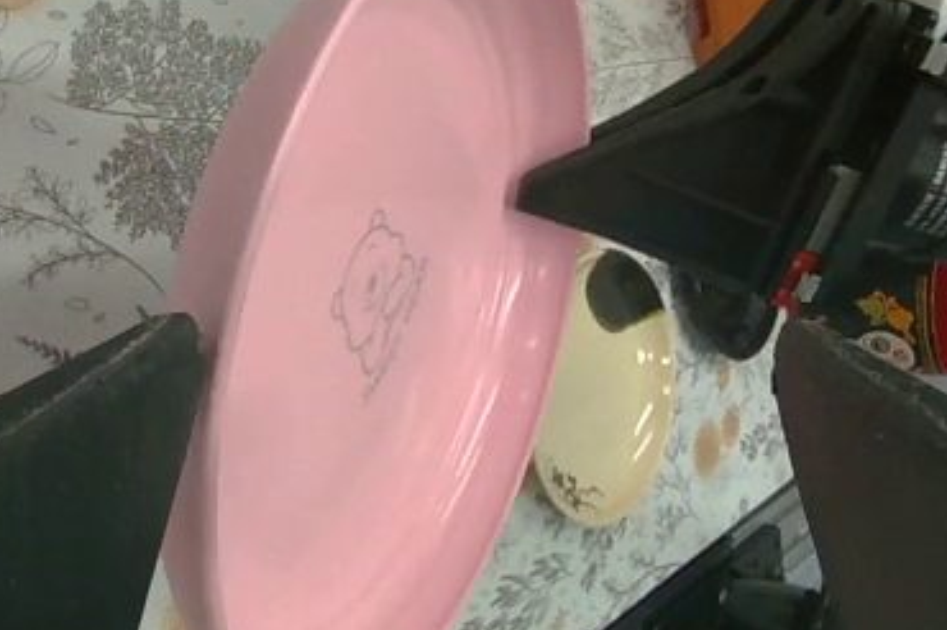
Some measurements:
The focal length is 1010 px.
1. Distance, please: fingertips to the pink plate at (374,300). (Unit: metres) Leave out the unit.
0.105
